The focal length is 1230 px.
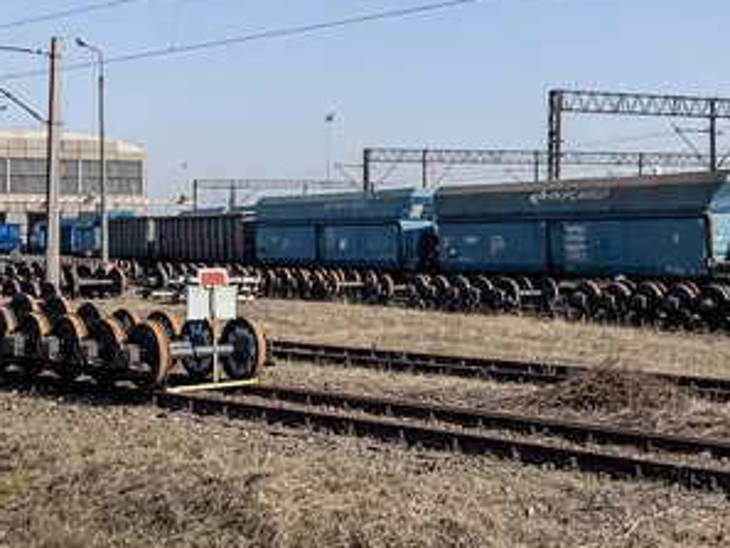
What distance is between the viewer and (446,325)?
2600 cm

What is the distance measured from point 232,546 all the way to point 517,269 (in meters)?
24.9

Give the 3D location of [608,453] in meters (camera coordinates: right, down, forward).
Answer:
(2.08, 1.54, 10.60)

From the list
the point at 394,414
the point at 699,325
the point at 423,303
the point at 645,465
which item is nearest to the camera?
the point at 645,465

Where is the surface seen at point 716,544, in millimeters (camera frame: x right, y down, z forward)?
(2209, 1701, 7803)

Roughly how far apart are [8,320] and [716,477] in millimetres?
10169

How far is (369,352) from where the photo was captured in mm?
19596

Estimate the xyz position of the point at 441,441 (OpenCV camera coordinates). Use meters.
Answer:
(0.71, 1.57, 11.59)

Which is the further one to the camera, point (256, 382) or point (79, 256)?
point (79, 256)

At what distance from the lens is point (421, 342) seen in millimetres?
22777

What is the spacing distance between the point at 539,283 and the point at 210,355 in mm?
18005

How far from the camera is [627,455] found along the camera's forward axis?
10544 mm

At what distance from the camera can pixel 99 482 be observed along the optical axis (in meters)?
10.4

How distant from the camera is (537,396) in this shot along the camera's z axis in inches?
573

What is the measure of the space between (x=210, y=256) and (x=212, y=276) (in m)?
33.2

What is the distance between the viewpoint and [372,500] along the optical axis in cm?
903

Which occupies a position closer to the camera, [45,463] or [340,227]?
[45,463]

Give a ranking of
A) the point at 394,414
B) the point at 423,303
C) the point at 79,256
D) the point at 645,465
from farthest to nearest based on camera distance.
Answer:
the point at 79,256, the point at 423,303, the point at 394,414, the point at 645,465

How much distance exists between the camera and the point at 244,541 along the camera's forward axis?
8.71 metres

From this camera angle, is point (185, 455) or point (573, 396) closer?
point (185, 455)

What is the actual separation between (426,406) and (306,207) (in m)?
29.3

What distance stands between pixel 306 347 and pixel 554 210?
13142 millimetres

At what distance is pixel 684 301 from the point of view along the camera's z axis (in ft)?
85.6
